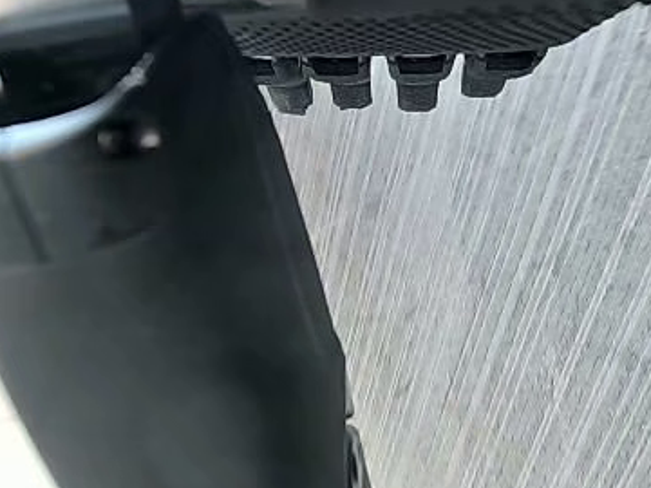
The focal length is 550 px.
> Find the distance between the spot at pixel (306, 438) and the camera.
7.0 cm or so.
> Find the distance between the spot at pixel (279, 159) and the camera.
6.9 cm or so.
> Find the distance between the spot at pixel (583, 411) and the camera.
71.4 cm or so.
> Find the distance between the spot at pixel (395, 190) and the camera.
97.1 cm or so.
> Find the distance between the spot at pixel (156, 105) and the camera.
5.3 cm or so.
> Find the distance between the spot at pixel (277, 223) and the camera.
6.6 cm or so.
